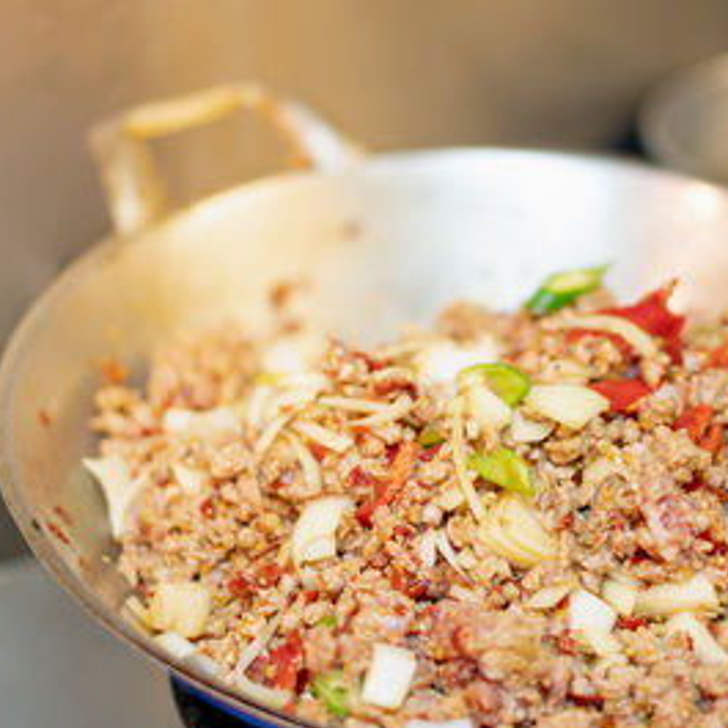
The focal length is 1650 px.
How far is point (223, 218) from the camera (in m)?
0.542
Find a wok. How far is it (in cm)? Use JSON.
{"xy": [410, 276], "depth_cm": 57.5}
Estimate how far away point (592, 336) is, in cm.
48.6
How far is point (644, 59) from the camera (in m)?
0.789
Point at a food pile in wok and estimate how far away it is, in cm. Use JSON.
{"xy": [539, 534], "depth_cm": 44.4}
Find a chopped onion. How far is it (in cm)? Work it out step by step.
Pixel: (619, 331)
Edges: (572, 317), (657, 350)
Size in the image = sqrt((657 - 572)^2 + (350 - 317)^2) = 91 px
Physical size ≈ 2.7 cm
Distance from the camera = focal length * physical size / size in the image = 1650 * 2.7 / 91 = 49.0 cm
